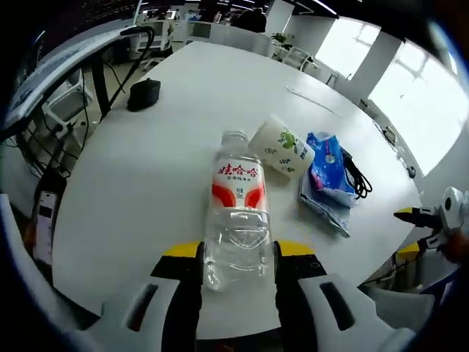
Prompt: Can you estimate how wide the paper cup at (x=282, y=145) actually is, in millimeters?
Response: 54 mm.

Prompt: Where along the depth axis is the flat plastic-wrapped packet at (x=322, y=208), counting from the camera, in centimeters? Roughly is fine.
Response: 18 cm.

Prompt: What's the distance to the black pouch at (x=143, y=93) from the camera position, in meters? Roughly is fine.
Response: 0.21 m.

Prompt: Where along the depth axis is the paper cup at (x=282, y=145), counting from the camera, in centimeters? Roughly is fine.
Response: 18 cm.

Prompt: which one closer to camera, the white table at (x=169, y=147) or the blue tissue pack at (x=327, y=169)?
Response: The white table.

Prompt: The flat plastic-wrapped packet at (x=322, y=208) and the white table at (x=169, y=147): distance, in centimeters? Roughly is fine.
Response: 22 cm.

